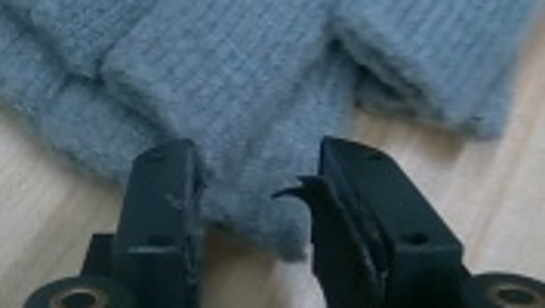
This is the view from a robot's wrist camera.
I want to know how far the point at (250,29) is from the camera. 11.2 centimeters.
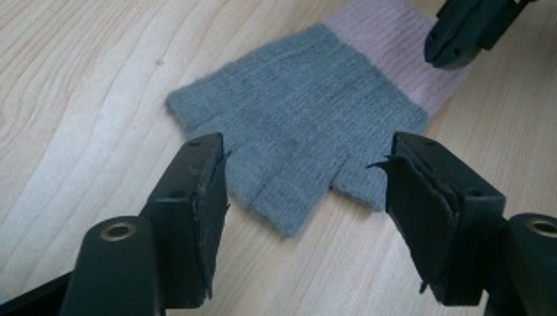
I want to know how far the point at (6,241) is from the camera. 16.2 centimeters.
